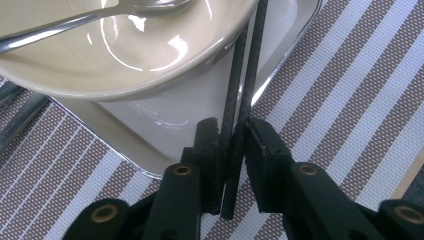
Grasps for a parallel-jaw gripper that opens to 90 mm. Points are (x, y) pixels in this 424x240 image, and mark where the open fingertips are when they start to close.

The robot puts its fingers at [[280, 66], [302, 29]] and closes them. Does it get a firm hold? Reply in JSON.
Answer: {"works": false, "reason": "slips"}

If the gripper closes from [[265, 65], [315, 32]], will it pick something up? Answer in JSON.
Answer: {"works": false, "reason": "slips"}

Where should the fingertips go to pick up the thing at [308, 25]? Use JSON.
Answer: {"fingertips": [[272, 38], [308, 60]]}

